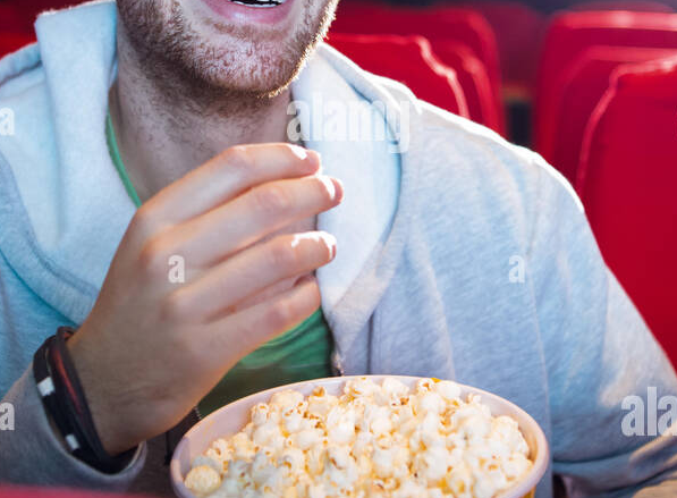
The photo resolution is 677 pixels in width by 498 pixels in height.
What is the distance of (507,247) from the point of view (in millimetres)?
1065

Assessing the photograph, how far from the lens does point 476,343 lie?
1.07 m

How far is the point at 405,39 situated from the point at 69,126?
0.69 m

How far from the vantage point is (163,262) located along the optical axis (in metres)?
0.59

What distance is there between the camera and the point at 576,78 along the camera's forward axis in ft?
6.74

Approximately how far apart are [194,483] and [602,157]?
830 mm

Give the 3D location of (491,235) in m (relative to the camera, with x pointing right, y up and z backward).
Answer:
(0.18, 0.02, -1.07)

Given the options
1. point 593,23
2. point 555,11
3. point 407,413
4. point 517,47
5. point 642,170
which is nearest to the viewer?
point 407,413

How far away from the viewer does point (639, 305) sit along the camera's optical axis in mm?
1197

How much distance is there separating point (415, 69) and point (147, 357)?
920mm

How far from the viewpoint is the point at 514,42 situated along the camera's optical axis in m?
6.56

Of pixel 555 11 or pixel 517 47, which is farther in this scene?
pixel 555 11

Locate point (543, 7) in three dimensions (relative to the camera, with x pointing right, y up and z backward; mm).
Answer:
(2190, 2577, -9630)

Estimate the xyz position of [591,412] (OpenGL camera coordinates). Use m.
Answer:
(0.28, -0.18, -1.02)

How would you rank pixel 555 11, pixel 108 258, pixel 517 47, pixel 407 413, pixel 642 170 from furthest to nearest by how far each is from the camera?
1. pixel 555 11
2. pixel 517 47
3. pixel 642 170
4. pixel 108 258
5. pixel 407 413

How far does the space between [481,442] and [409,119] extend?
1.95ft

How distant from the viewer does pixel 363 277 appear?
98 centimetres

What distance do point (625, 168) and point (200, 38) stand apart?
59 centimetres

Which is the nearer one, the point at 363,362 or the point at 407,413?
the point at 407,413

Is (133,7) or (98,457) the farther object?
(133,7)

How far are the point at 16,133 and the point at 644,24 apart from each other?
9.07 feet

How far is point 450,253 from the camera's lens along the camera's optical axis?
1.07 meters

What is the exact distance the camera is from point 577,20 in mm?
3331
